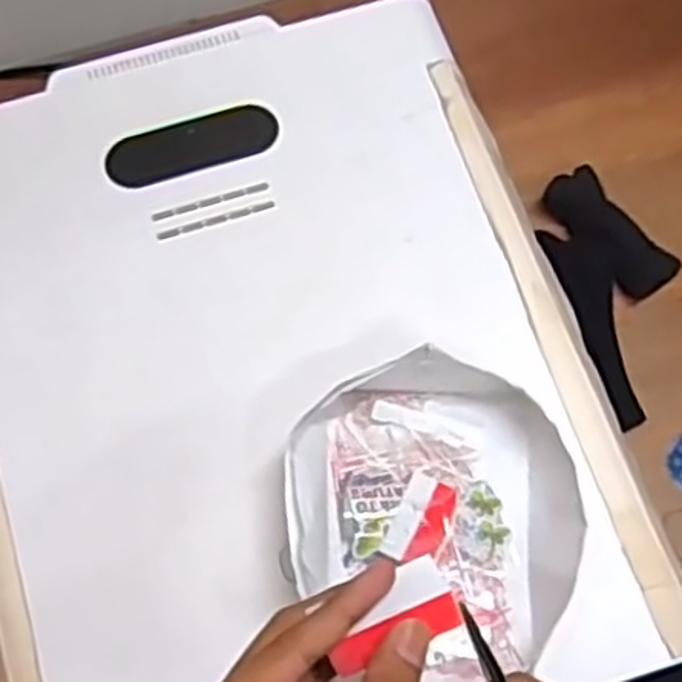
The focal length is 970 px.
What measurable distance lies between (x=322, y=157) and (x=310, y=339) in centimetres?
13.5

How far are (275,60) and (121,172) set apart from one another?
139 mm

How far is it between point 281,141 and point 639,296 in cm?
33.4

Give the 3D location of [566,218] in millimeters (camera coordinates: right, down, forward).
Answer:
(192, -104, 839)

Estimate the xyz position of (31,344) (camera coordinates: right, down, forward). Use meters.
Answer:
(-0.202, 0.002, 0.626)

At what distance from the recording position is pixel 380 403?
1.961 ft

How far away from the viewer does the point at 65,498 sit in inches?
23.12

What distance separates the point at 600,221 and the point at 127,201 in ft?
1.31

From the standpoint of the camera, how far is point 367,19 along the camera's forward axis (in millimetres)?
729

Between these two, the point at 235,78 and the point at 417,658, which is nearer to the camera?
the point at 417,658

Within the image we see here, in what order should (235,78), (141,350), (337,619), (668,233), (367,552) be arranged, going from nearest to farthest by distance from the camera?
(337,619) < (367,552) < (141,350) < (235,78) < (668,233)

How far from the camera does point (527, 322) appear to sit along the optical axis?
0.63 meters

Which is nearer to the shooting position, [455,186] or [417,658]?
[417,658]

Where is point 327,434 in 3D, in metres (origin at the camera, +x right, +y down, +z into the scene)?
(-0.008, 0.057, 0.589)

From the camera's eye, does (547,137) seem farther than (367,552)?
Yes

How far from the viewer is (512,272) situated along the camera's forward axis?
64.4 cm

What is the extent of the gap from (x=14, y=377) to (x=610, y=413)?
38.4cm

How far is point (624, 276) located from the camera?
2.676ft

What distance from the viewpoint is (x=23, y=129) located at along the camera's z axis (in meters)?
0.70

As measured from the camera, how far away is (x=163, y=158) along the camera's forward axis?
68.6 centimetres

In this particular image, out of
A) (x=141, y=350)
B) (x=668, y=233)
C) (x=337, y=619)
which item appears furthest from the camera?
(x=668, y=233)

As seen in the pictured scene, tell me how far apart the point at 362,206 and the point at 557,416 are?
194 mm

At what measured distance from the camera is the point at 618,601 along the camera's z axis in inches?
22.07
